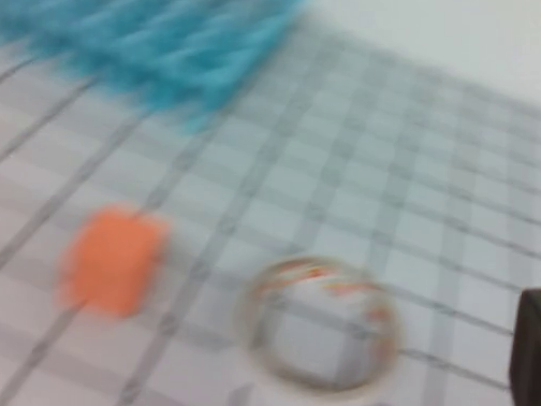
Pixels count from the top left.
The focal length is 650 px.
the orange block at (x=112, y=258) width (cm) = 4.5
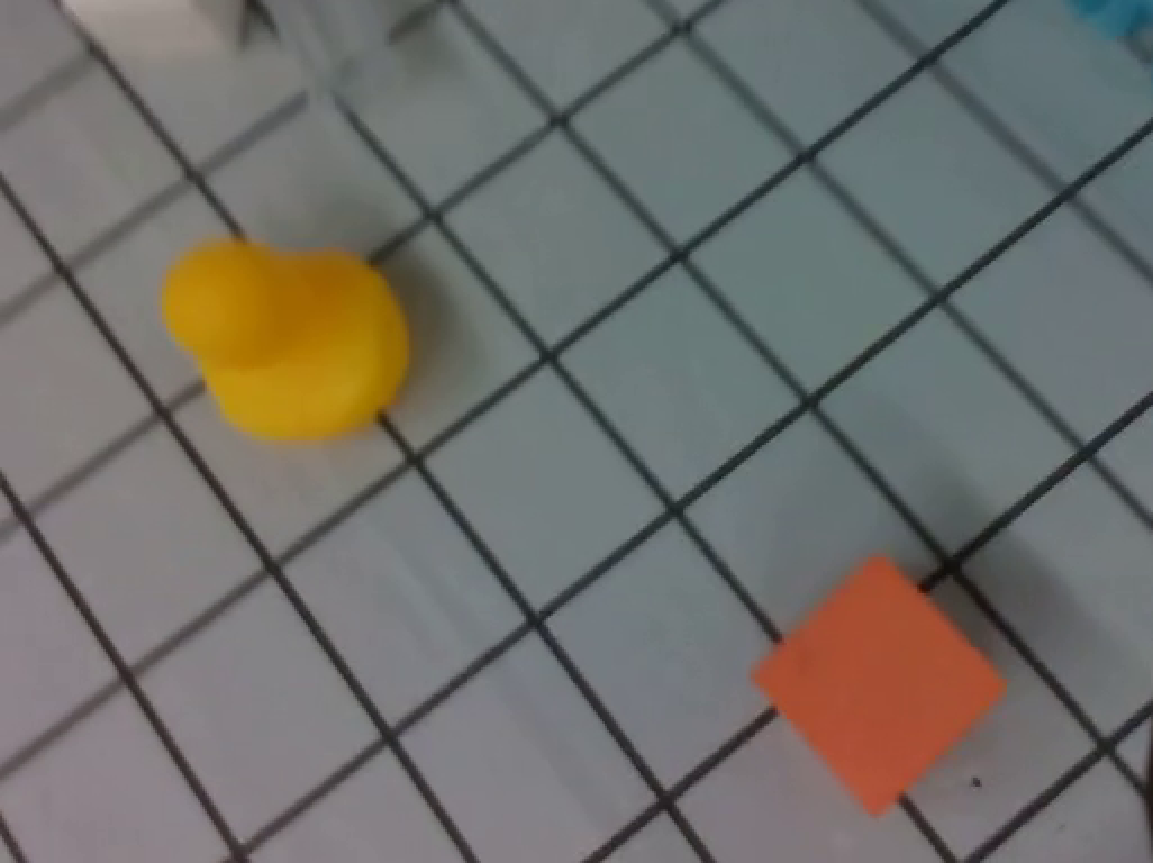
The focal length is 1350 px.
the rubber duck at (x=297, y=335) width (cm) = 5.1
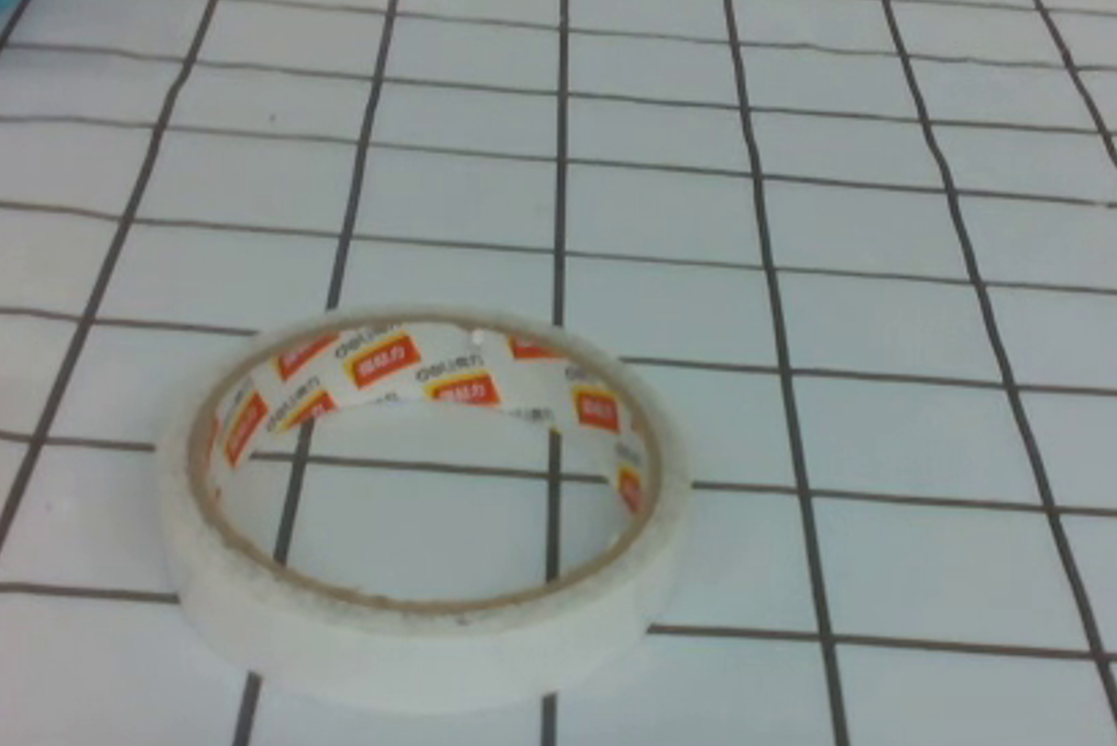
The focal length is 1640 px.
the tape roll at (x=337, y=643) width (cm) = 9.2
